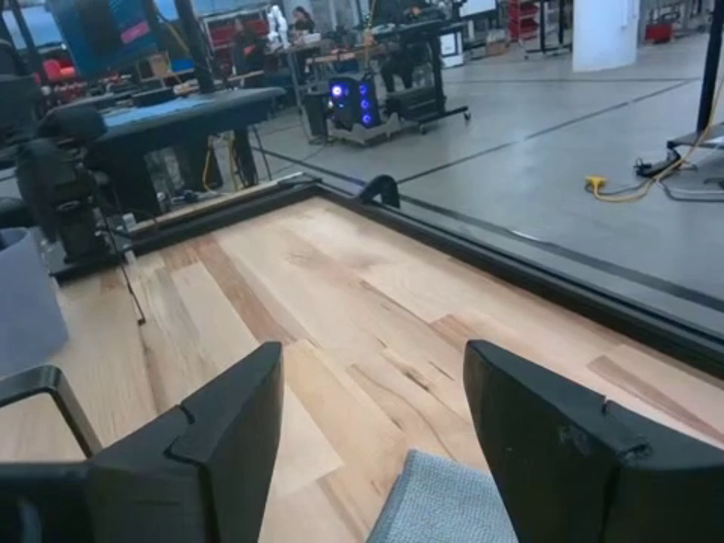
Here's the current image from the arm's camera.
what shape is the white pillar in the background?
It's a round, cylindrical column.
What depth would a depth sensor at the camera report for the folded grey cloth at 448,506?
The folded grey cloth at 448,506 sits 25.0 cm from the camera.
which one closer to camera, point 14,252 or point 249,220?
Comparing point 14,252 with point 249,220, the nearer to the camera is point 14,252.
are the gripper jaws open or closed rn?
They're open, with a clear gap between them.
Quick one: point 423,65 or point 248,394, which is farther out from the camera?
Of the pair point 248,394 and point 423,65, the one farther out is point 423,65.
Could you estimate how far point 198,457 is from the camera?
Looking through the camera, point 198,457 is about 5.9 cm away.
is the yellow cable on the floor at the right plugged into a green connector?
No, the connector on the end of that cable is yellow.
